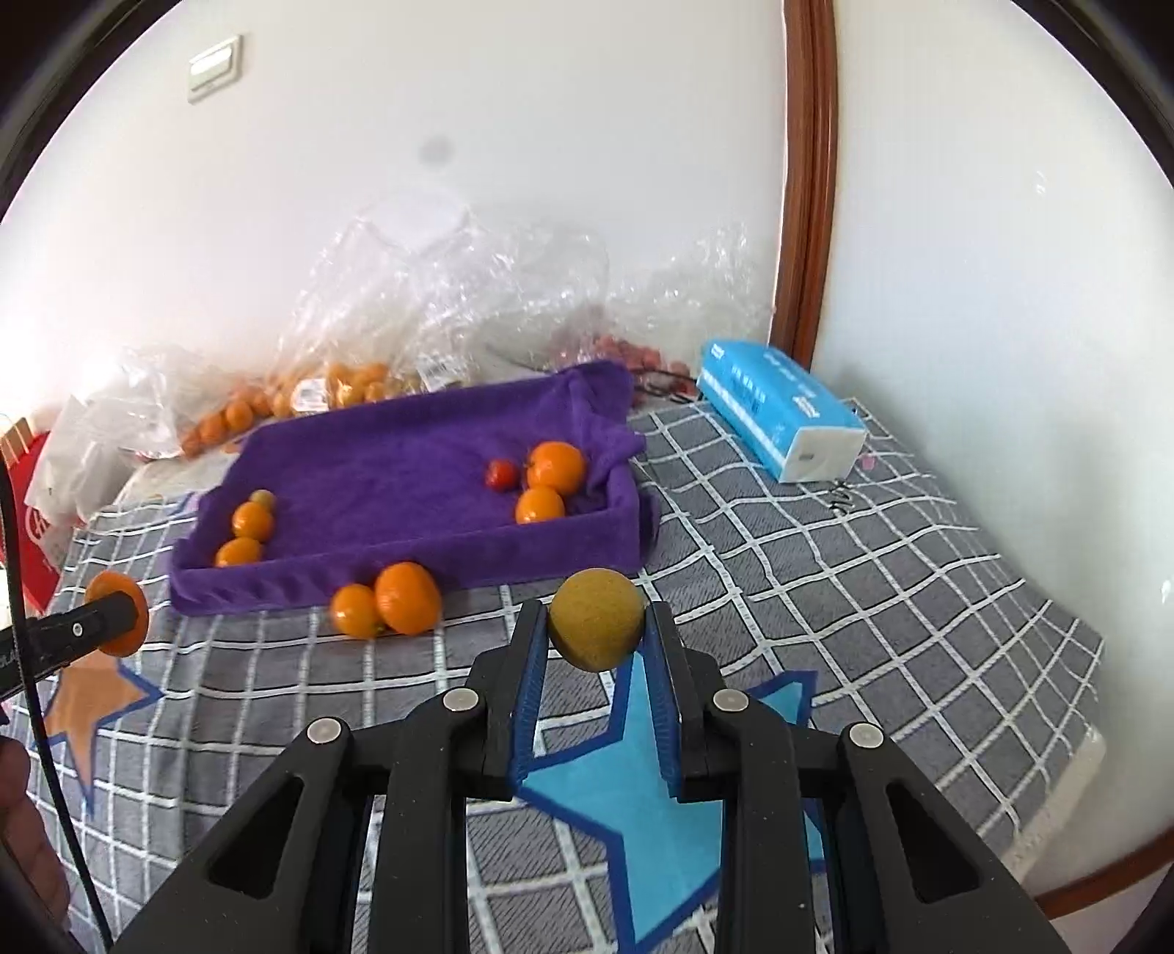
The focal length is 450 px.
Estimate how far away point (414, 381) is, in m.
0.43
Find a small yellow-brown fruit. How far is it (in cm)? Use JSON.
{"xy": [596, 618], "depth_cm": 10.5}
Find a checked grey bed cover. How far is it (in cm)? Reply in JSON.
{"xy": [844, 580], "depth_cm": 25.9}
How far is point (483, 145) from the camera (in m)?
0.40
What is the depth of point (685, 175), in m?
0.47
